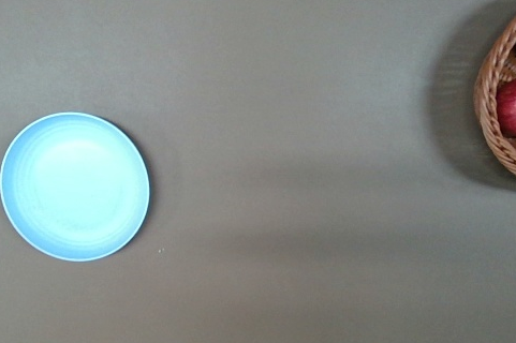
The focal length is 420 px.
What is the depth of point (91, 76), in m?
0.541
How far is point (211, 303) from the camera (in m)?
0.610
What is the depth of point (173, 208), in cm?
57.9
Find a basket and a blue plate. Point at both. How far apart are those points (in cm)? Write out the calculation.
Basket: at (502, 65), depth ≈ 47.2 cm
Blue plate: at (73, 182), depth ≈ 56.7 cm
Gap in the image plane ≈ 53.4 cm
Depth gap = 56.7 − 47.2 = 9.5 cm
Distance = √(gap in the image plane² + depth gap²) = √(53.4² + 9.5²) = 54.2 cm
